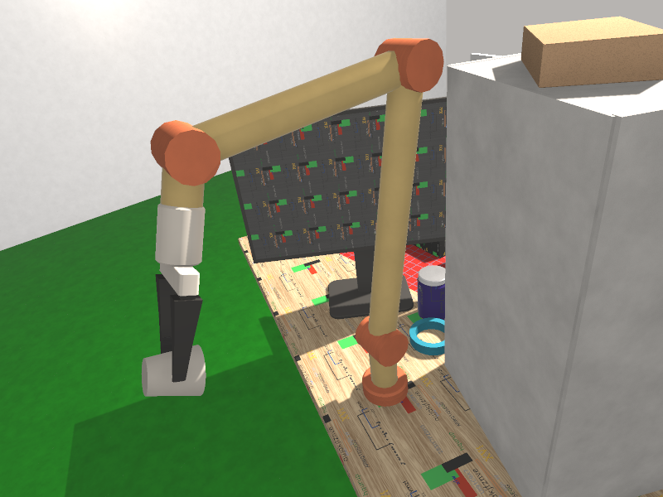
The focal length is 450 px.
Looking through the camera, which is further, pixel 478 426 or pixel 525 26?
pixel 478 426

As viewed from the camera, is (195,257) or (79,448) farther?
(79,448)

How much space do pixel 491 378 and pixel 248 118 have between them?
560mm

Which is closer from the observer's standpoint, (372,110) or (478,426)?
(478,426)

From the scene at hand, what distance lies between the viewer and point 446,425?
0.859 meters

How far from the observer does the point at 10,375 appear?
2.341 m

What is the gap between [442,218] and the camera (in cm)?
112.3

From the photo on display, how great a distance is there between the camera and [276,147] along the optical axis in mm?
1019

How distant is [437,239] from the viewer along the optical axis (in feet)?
3.786

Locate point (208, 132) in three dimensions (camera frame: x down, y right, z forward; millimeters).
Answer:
(-148, -158, 583)

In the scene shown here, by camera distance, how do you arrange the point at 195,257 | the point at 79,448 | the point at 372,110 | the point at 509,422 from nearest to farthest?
the point at 195,257
the point at 509,422
the point at 372,110
the point at 79,448

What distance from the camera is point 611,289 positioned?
479 mm

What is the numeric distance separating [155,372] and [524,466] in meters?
0.567

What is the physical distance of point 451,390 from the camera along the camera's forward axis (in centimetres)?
92.9

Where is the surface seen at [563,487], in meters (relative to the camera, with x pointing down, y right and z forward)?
(0.343, 0.333, 0.652)

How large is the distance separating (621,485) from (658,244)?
0.436 meters

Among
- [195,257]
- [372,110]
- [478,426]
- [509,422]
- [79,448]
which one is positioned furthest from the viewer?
[79,448]

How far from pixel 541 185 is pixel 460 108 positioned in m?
0.216

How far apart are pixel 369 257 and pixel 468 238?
0.468 meters

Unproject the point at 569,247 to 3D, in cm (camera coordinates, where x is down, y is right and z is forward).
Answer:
(-0.1, 25.3, 48.2)

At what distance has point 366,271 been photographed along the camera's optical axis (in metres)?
1.205

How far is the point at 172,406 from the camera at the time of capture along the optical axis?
203.2cm

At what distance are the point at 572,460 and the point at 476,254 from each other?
0.312 metres
